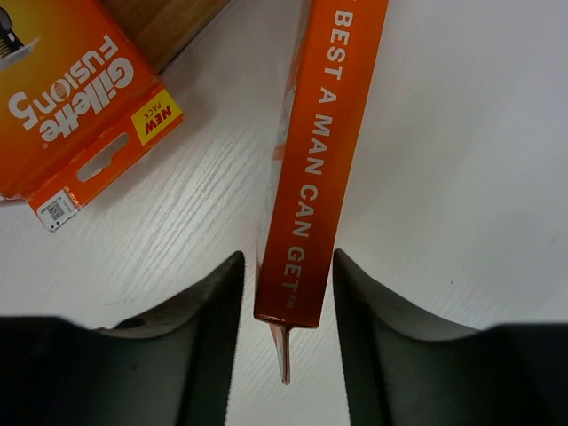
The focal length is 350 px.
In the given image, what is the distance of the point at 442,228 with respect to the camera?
8.85 inches

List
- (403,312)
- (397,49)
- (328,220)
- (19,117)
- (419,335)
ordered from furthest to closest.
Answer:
1. (397,49)
2. (19,117)
3. (328,220)
4. (403,312)
5. (419,335)

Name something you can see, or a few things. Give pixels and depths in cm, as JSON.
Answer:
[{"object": "worktop", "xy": [461, 177], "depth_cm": 22.1}, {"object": "orange razor box", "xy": [324, 160], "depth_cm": 11.9}]

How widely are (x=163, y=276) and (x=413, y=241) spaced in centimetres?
16.4

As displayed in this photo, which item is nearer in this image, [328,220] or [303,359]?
[328,220]

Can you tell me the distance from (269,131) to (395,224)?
0.10m

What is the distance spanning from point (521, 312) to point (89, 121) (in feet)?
0.95

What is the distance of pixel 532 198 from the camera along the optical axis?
0.22 meters

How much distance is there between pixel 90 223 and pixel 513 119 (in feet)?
0.90

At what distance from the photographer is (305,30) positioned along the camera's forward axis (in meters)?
0.12

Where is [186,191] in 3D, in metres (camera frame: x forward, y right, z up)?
(0.218, -0.064, 0.015)

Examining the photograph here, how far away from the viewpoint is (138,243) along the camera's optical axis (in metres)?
0.22

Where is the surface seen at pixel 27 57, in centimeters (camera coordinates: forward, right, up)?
(17.0, -12.9, 7.8)

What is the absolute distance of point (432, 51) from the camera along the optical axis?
210 mm

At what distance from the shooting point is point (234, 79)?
0.21 meters

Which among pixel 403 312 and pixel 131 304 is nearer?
pixel 403 312

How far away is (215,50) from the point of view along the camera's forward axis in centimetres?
20.7

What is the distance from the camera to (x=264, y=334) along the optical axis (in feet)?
0.76
